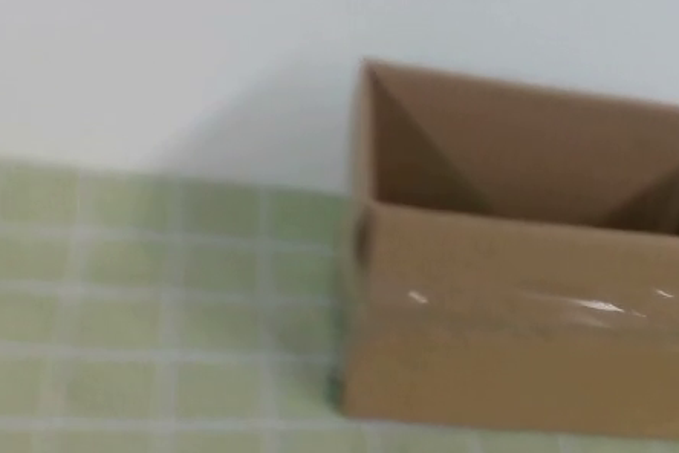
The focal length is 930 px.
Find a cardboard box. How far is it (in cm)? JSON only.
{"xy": [569, 280], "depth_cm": 39.3}
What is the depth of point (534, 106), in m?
0.460
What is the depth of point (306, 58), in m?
0.513
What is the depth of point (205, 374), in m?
0.464
